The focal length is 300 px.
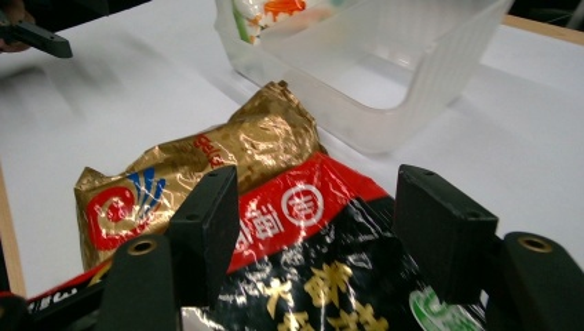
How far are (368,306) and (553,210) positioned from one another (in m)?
0.149

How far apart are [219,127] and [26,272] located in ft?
0.529

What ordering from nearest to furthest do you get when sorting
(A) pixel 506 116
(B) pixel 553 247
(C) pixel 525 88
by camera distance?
(B) pixel 553 247 < (A) pixel 506 116 < (C) pixel 525 88

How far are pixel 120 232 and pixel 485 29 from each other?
27.5 centimetres

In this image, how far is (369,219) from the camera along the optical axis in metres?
0.165

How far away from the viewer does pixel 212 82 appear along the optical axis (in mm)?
328

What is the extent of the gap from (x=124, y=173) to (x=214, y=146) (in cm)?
6.7

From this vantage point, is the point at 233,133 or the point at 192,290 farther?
the point at 233,133

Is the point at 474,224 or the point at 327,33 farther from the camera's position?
the point at 327,33

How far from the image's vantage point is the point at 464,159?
22.5cm

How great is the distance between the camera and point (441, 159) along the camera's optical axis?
0.746ft

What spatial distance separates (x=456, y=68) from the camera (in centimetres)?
21.1

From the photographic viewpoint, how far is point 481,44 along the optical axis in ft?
0.716

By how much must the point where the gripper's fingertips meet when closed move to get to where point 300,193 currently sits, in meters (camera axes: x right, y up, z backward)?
(-0.003, -0.011, -0.076)

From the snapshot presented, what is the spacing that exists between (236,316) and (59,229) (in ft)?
0.546

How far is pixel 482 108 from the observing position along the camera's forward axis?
259mm

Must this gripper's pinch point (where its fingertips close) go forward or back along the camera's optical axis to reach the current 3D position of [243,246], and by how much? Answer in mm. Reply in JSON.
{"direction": "forward", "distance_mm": 49}

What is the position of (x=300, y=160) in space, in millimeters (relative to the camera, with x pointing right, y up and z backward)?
(7, 3, -213)

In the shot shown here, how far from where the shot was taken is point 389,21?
11.71 inches

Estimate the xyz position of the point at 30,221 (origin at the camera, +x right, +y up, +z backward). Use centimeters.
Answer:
(-20.0, -4.3, -22.8)

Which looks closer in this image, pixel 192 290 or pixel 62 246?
pixel 192 290

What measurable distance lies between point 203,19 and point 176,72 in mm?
139

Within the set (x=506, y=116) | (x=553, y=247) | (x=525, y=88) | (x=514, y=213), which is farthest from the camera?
(x=525, y=88)

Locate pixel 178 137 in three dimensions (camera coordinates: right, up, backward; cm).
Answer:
(-10.3, 2.6, -27.3)

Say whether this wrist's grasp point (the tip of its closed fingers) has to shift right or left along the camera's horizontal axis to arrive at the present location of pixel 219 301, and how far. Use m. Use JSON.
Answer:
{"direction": "left", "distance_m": 0.044}

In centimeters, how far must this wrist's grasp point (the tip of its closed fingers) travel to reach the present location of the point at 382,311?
7.1

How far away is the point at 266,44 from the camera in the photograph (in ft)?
0.838
